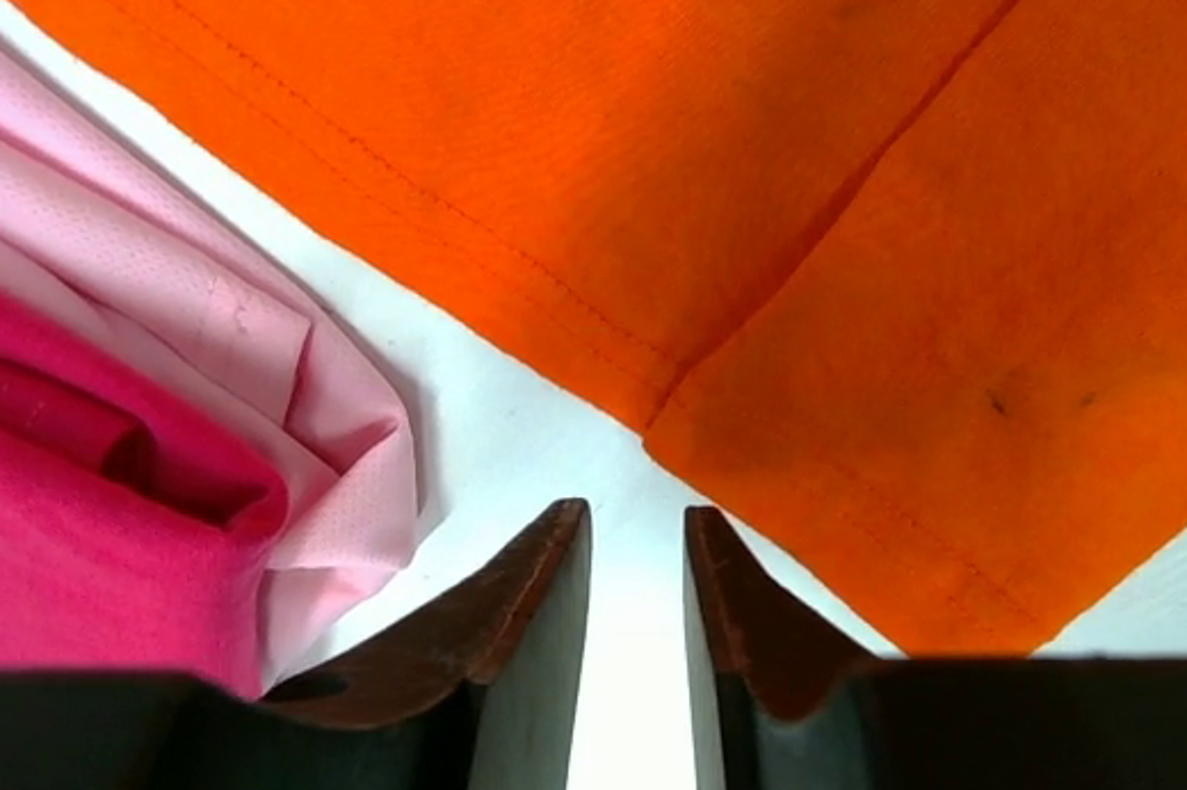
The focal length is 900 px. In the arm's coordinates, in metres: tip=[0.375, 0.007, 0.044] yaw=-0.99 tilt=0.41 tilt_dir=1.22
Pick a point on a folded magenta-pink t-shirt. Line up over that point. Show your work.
Folded magenta-pink t-shirt: pixel (62, 519)
Where the gripper would land: (670, 448)
Offset right in the image ≈ -0.087 m
Offset up in the image ≈ 0.004 m
Image right, in the arm's axes = (cos(yaw), sin(yaw)) = (cos(-0.99), sin(-0.99)) = (0.549, -0.836)
Image up, in the arm's axes = (-sin(yaw), cos(yaw)) = (0.836, 0.549)
Move = offset right × image right + offset up × image up = -0.087 × (0.549, -0.836) + 0.004 × (0.836, 0.549) = (-0.044, 0.075) m
Goal = tip + move = (0.375, 0.007) + (-0.044, 0.075) = (0.331, 0.082) m
Length of the move = √((-0.044)² + 0.075²) = 0.087 m
Lined up to begin with (within 0.02 m)? 0.087 ≥ 0.02, so no
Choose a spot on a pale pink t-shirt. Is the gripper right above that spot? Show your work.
Pale pink t-shirt: pixel (288, 382)
Where the gripper would land: (670, 448)
Offset right in the image ≈ -0.076 m
Offset up in the image ≈ 0.006 m
Image right, in the arm's axes = (cos(yaw), sin(yaw)) = (cos(-0.99), sin(-0.99)) = (0.549, -0.836)
Image up, in the arm's axes = (-sin(yaw), cos(yaw)) = (0.836, 0.549)
Move = offset right × image right + offset up × image up = -0.076 × (0.549, -0.836) + 0.006 × (0.836, 0.549) = (-0.037, 0.067) m
Goal = tip + move = (0.375, 0.007) + (-0.037, 0.067) = (0.338, 0.074) m
Length of the move = √((-0.037)² + 0.067²) = 0.077 m
Lined up (within 0.02 m)? 0.077 ≥ 0.02, so no
